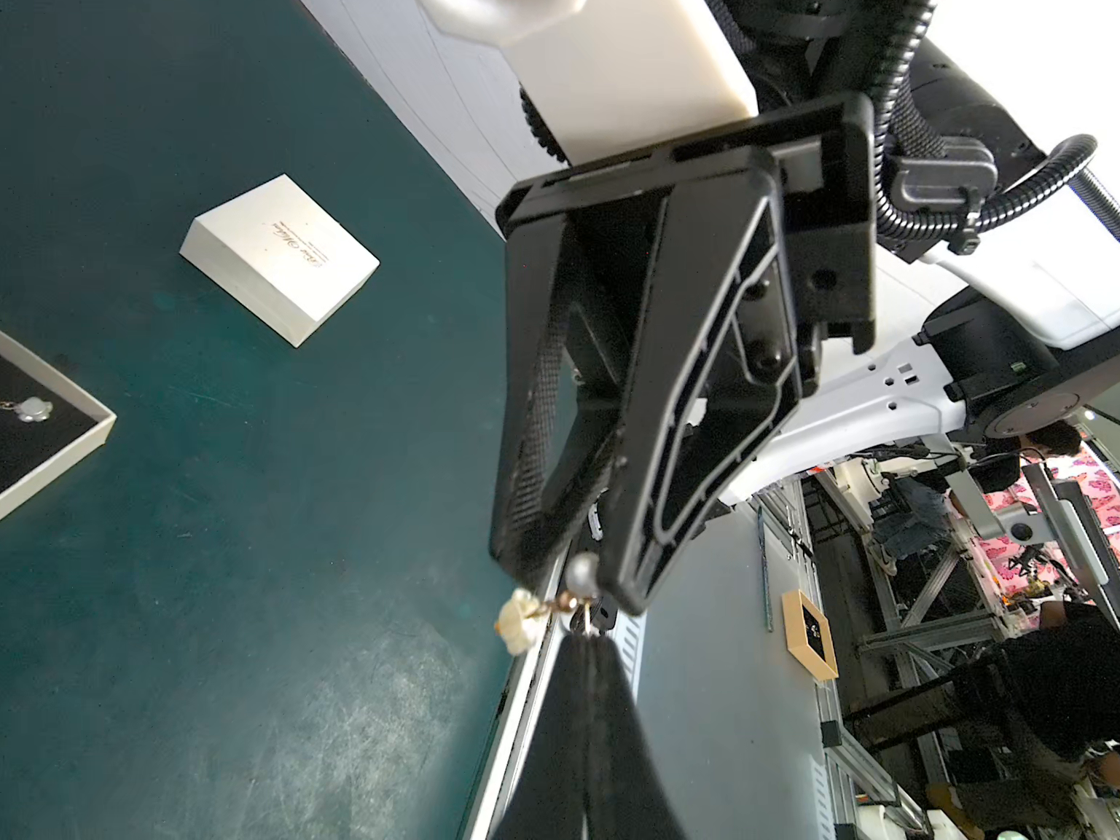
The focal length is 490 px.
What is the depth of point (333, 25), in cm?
58.0
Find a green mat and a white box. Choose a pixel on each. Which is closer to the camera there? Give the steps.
Green mat: at (235, 571), depth ≈ 27.3 cm
White box: at (285, 254), depth ≈ 34.8 cm
Compare the depths: 27.3 < 34.8
Closer: green mat
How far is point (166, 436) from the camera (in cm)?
27.7
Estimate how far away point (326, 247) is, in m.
0.377
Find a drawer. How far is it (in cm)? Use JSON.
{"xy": [31, 487], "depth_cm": 22.0}
